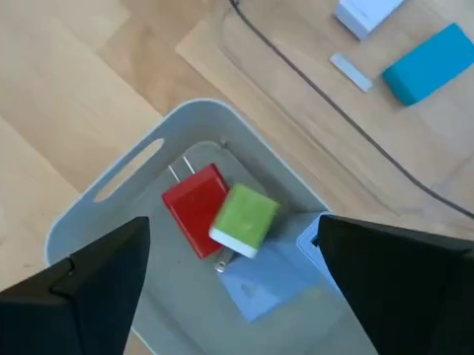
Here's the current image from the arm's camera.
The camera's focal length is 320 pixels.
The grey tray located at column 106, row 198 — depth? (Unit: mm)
209 mm

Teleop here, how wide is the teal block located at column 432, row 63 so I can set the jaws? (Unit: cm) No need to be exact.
4 cm

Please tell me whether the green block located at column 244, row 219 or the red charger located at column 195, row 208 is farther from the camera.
The red charger

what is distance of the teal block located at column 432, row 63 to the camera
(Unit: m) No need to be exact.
0.24 m

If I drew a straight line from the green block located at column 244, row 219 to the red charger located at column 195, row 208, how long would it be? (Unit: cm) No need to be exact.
5 cm

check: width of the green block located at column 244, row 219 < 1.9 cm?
Nope

